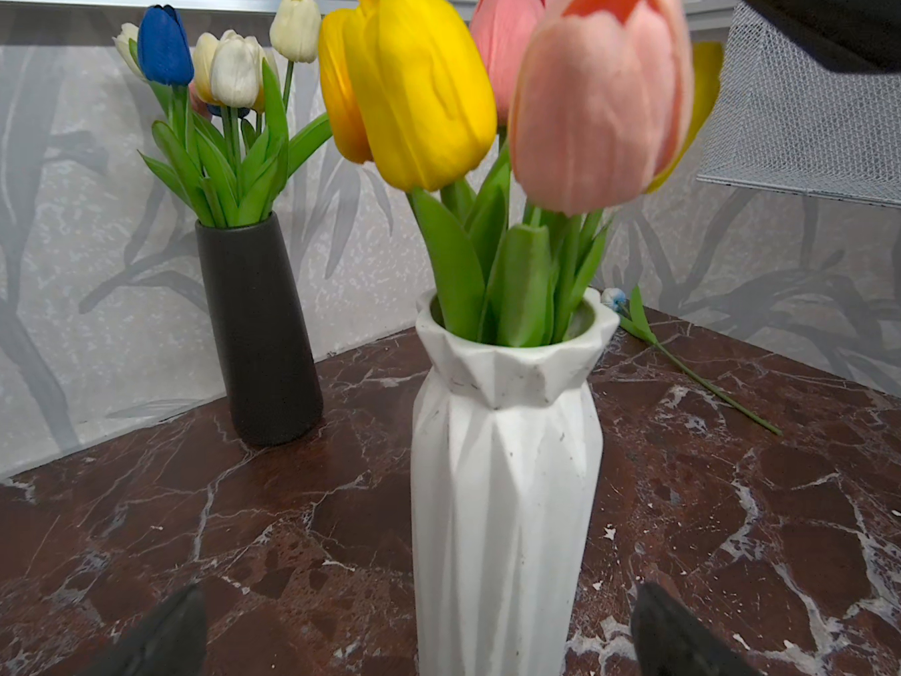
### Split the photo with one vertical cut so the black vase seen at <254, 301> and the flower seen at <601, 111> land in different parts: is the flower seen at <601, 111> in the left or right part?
right

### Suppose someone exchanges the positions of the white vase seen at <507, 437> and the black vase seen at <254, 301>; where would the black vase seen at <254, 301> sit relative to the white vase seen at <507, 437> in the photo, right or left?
right

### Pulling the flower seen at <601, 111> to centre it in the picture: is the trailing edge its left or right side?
right

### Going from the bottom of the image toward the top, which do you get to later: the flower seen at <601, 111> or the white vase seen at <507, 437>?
the flower

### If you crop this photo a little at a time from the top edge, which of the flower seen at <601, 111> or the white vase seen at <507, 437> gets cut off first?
the flower

